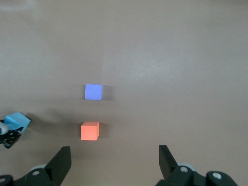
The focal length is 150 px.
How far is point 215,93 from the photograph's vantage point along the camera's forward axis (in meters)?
0.64

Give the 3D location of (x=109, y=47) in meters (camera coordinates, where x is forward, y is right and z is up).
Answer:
(0.625, -0.065, 0.193)

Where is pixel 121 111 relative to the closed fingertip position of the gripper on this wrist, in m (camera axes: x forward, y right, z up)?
(0.489, -0.004, -0.019)

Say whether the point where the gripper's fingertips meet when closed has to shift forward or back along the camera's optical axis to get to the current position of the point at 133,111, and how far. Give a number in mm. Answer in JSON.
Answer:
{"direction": "forward", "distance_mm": 489}

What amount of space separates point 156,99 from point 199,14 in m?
0.39

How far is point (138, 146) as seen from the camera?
0.67 m

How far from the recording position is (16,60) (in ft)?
2.07

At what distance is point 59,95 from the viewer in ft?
2.12

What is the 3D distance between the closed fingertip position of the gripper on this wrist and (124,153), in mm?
551

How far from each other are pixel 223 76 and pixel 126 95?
42.4 centimetres

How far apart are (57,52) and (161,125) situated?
1.782 feet

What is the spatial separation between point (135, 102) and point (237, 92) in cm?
44.2

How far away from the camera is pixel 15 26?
617mm

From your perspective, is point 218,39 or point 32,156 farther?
point 32,156

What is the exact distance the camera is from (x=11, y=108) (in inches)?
25.63

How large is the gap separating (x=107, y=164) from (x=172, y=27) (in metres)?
0.66

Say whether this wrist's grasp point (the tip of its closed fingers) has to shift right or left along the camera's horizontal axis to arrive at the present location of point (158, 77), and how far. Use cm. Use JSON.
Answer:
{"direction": "right", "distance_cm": 15.2}

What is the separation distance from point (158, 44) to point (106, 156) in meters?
0.54

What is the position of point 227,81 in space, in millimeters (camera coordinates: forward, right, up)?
(638, 443, 52)

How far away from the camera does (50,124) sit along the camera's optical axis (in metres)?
0.66

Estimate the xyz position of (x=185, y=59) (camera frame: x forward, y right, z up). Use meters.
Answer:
(0.630, 0.256, 0.144)

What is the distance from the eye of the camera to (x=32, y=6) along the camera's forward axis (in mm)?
610

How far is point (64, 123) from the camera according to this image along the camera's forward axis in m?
0.66

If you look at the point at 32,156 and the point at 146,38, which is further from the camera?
the point at 32,156
